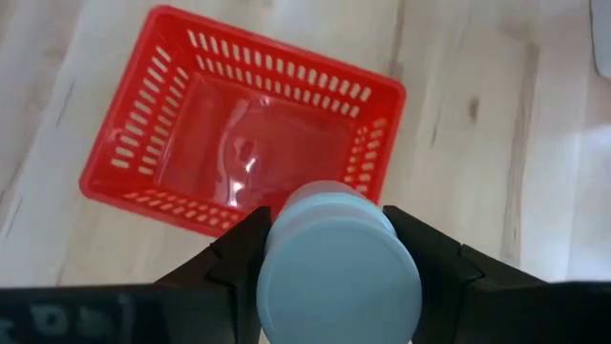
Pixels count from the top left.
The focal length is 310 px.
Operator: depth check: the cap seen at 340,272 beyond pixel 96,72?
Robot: nope
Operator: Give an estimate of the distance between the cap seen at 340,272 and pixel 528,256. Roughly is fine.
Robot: roughly 23 centimeters
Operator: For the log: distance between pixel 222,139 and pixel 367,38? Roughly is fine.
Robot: roughly 13 centimeters
